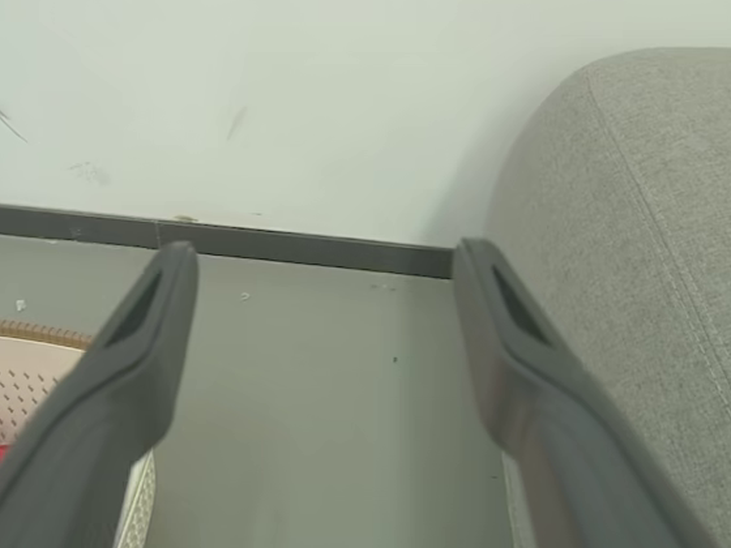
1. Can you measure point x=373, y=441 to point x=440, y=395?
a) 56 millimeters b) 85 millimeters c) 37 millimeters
b) 85 millimeters
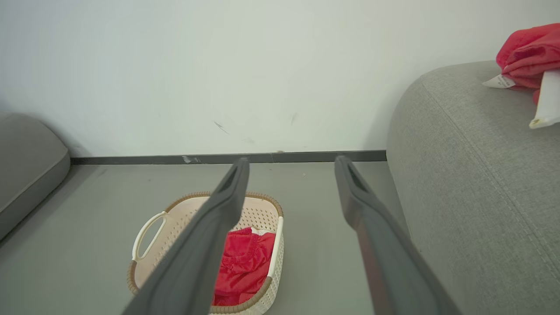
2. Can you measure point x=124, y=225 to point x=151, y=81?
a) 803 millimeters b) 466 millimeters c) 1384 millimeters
b) 466 millimeters
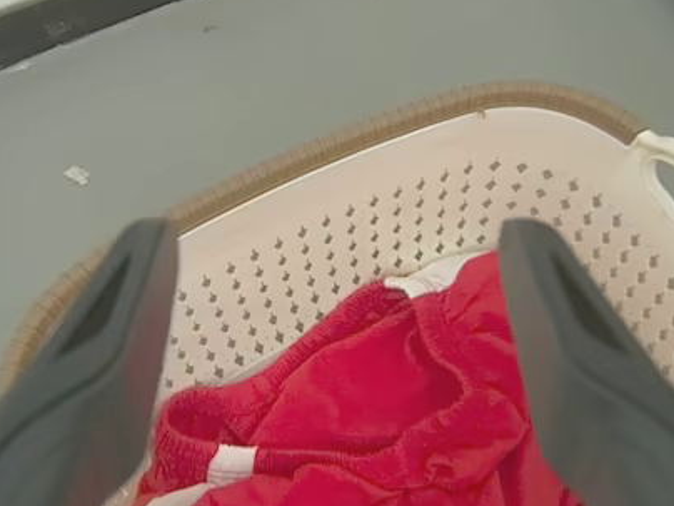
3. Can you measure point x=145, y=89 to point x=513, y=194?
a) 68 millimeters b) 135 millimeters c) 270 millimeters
c) 270 millimeters
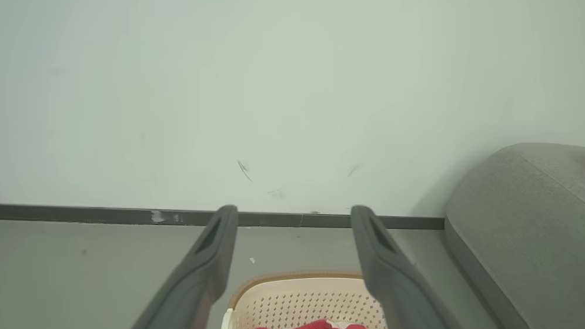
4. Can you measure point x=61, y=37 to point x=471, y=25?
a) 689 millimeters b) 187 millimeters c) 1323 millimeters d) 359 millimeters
a) 689 millimeters
